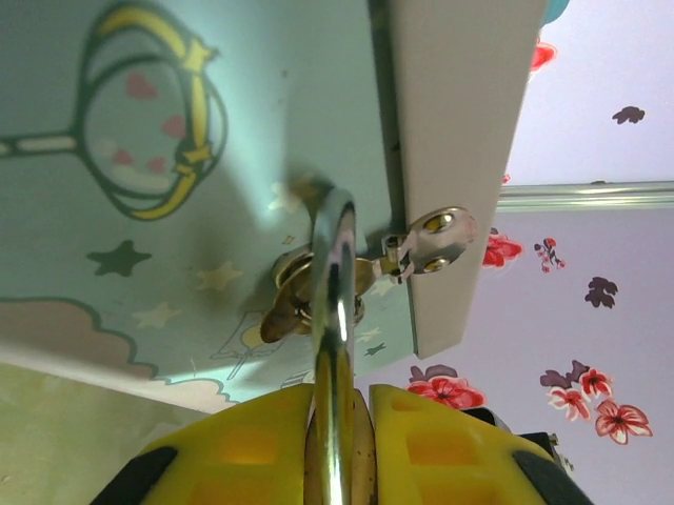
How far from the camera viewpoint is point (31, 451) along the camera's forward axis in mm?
117

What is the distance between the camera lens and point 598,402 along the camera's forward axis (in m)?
0.59

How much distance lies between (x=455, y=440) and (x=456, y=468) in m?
0.01

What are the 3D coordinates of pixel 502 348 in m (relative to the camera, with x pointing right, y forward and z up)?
(0.264, 0.656, -0.154)

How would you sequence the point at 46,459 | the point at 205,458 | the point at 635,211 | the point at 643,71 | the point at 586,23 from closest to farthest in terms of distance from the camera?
the point at 205,458, the point at 46,459, the point at 586,23, the point at 643,71, the point at 635,211

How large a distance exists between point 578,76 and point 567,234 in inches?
11.09

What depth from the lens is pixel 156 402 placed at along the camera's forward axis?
0.565 ft

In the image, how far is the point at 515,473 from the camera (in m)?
0.06

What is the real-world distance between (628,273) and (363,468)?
0.78m

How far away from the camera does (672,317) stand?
2.078 feet

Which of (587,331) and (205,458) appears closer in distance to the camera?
(205,458)

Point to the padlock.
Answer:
[335,348]

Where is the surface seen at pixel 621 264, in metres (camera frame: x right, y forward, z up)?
(0.480, 0.690, -0.021)

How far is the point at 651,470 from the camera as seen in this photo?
542 mm

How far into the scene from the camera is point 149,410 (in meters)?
0.17

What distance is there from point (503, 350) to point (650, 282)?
26.8 centimetres

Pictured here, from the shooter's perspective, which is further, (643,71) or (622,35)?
(643,71)

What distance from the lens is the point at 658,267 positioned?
67.7 centimetres
